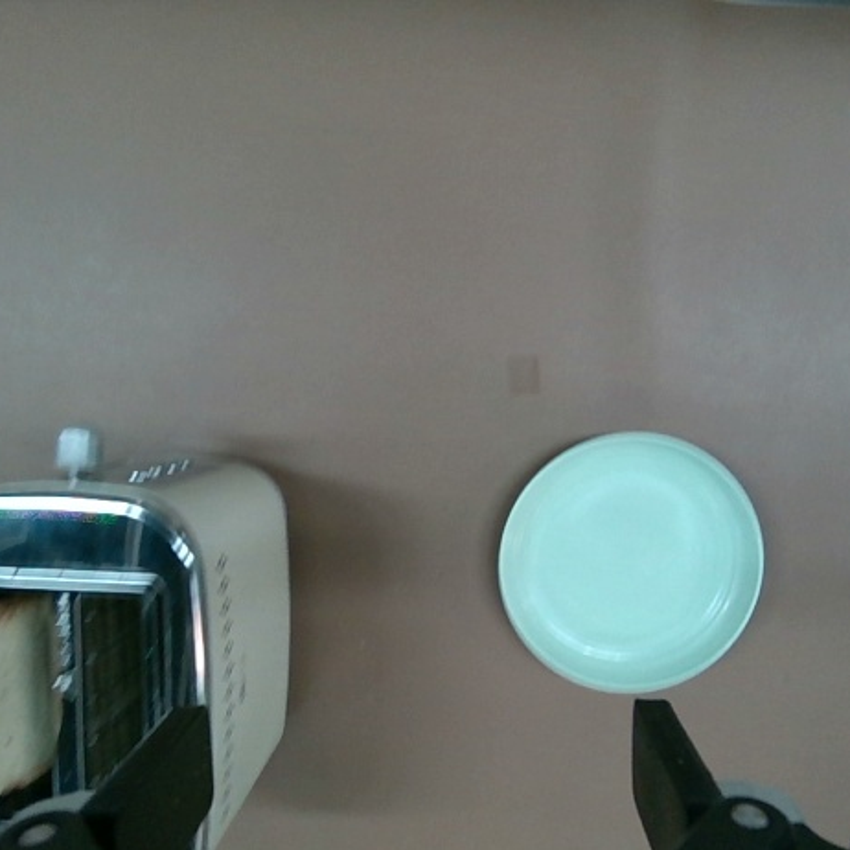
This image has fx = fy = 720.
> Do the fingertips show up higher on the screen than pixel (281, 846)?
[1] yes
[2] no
1
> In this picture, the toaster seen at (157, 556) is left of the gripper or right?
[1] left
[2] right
1
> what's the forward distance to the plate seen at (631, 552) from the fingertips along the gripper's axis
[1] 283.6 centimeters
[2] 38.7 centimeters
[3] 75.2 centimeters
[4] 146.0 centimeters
2
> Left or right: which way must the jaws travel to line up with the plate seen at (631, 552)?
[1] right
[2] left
1
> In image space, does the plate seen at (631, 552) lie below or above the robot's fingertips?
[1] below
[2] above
2
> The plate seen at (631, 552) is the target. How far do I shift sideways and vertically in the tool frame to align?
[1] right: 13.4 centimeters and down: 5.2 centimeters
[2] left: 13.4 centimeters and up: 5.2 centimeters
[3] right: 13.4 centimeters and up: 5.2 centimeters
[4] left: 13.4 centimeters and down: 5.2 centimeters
1
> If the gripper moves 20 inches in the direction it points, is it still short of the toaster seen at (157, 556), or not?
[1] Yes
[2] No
2
